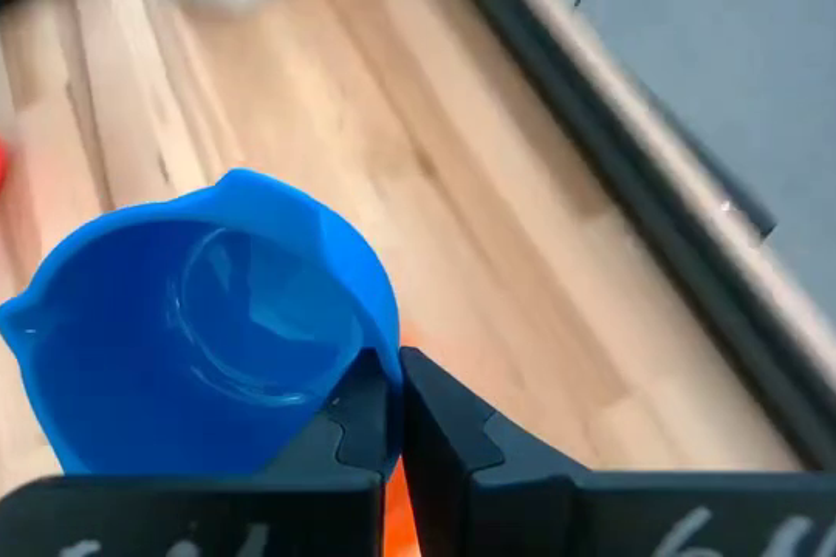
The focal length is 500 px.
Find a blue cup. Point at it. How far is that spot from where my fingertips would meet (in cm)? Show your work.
Where the fingertips would meet: pixel (393, 364), depth ≈ 10.9 cm
Blue cup: pixel (194, 317), depth ≈ 13.5 cm
Ahead = object depth - fingertip depth = 13.5 - 10.9 = 2.6 cm
Right of the fingertips ≈ -5.2 cm
Down from the fingertips ≈ -0.8 cm
Straight-line distance = sqrt(ahead^2 + right^2 + down^2) = sqrt(2.6^2 + (-5.2)^2 + (-0.8)^2) = 5.9 cm
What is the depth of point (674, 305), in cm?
21.6
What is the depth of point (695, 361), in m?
0.21
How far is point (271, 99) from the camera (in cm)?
29.9
